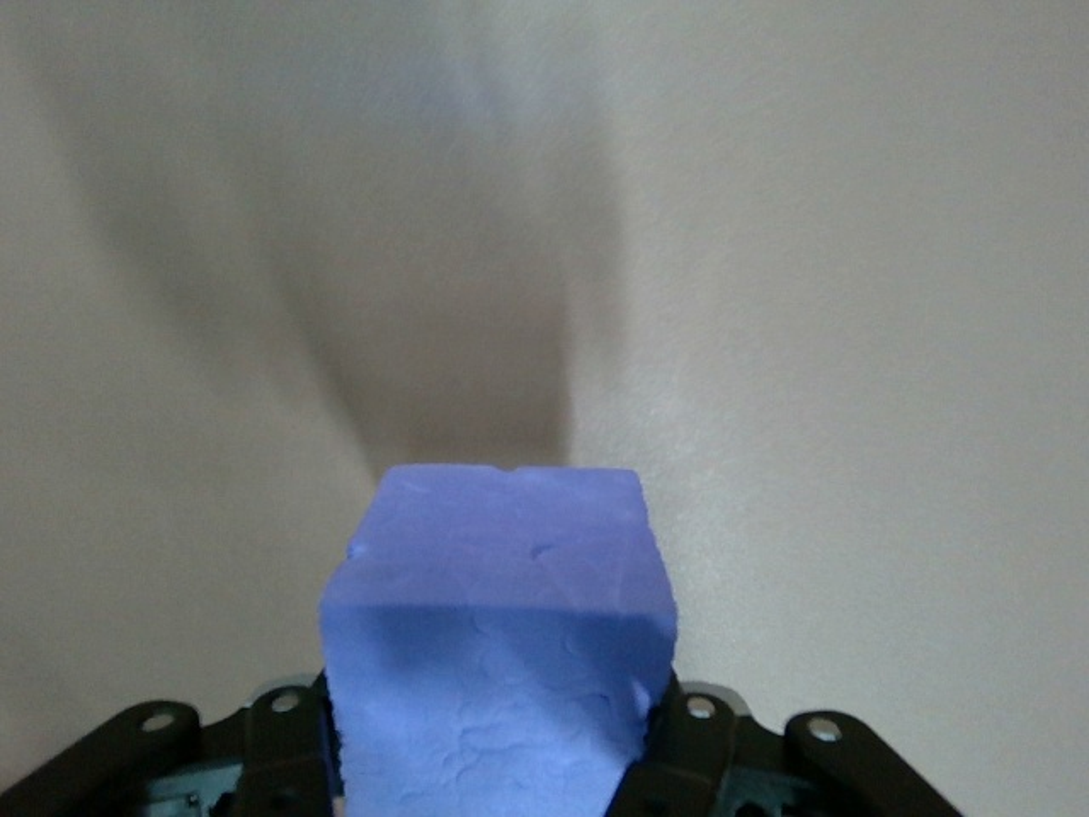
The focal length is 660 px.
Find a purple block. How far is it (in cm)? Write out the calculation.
Location: (501, 611)
Edges: (324, 640), (674, 640)
Apparent size = 674 - 324 = 350 px
Real size ≈ 5.9 cm
Distance from the camera = focal length * real size / apparent size = 660 * 5.9 / 350 = 11.1 cm
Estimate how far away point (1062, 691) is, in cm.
26.2
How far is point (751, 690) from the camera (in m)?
0.256
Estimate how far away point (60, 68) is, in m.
0.170
